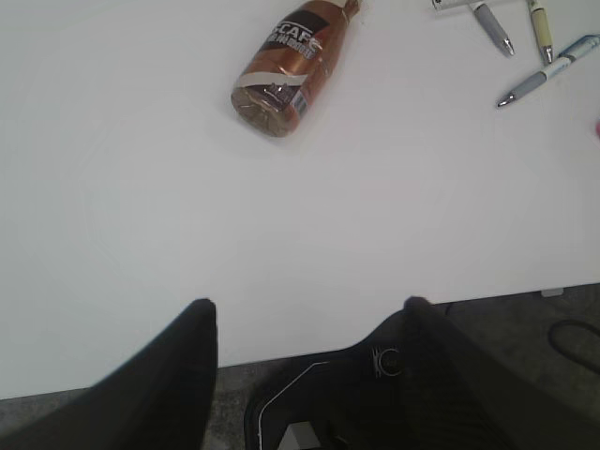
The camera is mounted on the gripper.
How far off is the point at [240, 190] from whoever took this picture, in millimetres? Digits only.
375
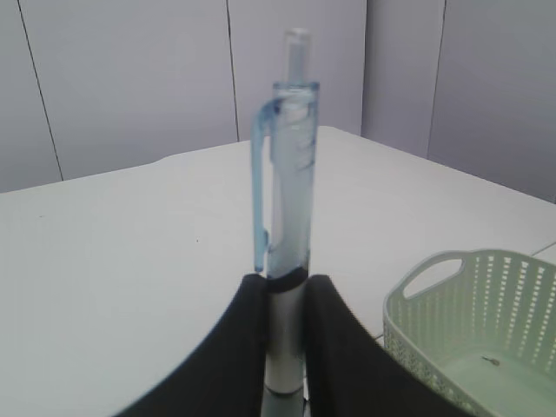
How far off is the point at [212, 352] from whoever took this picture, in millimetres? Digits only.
80
